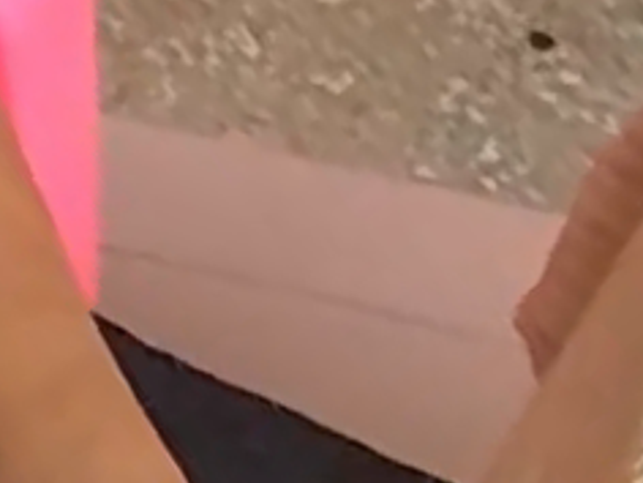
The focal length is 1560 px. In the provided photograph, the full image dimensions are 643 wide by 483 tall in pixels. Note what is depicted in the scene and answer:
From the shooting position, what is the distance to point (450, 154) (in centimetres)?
102.6

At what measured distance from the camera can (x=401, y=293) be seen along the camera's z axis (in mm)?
951

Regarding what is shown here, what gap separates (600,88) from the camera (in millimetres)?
1091

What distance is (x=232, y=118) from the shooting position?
1041 millimetres

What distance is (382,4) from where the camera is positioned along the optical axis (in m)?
1.10

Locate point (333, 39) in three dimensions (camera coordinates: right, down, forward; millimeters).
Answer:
(7, -136, 1082)

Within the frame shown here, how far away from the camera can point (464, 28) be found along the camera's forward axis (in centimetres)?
109.7

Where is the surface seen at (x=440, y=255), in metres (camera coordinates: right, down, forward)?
(0.070, 0.009, 0.964)

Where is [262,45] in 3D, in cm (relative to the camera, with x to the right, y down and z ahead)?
(-4.1, -13.2, 107.2)

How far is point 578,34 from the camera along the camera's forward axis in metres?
1.12

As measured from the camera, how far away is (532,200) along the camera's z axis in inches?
40.10

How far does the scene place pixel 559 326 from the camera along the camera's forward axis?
1.493 ft
